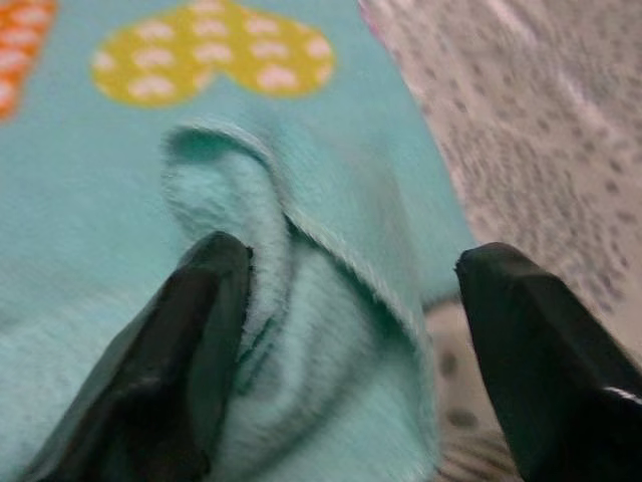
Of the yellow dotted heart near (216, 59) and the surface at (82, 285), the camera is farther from the yellow dotted heart near (216, 59).
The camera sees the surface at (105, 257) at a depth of 4.7 inches.
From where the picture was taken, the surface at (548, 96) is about 8.6 inches away.
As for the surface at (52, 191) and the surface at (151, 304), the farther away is the surface at (52, 191).
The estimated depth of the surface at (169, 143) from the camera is 3.9 inches.
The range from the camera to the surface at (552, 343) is 2.5 inches.
